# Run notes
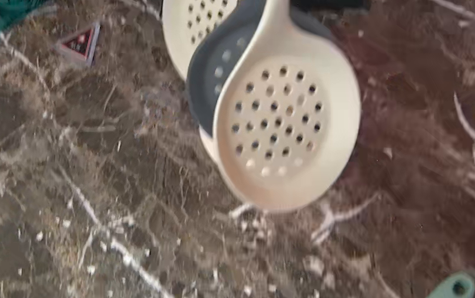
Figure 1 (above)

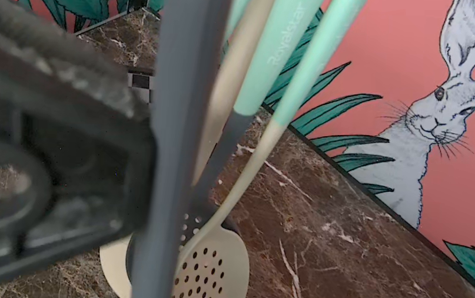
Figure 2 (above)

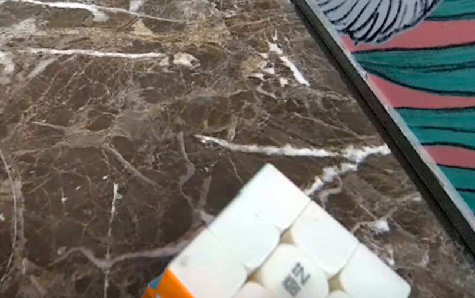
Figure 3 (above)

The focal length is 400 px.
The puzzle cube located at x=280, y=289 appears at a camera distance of 0.13 m.
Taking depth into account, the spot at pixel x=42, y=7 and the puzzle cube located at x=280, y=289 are 0.21 m apart.
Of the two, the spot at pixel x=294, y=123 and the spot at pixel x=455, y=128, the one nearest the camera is the spot at pixel x=294, y=123.
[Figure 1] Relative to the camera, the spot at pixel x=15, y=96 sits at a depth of 0.46 m.
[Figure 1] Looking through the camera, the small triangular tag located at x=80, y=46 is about 0.49 m away.
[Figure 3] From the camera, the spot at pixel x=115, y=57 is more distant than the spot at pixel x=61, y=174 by 0.05 m.
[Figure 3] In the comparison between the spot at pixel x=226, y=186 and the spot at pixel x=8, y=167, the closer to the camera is the spot at pixel x=8, y=167.
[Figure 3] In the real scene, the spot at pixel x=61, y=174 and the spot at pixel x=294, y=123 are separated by 0.14 m, point to point.
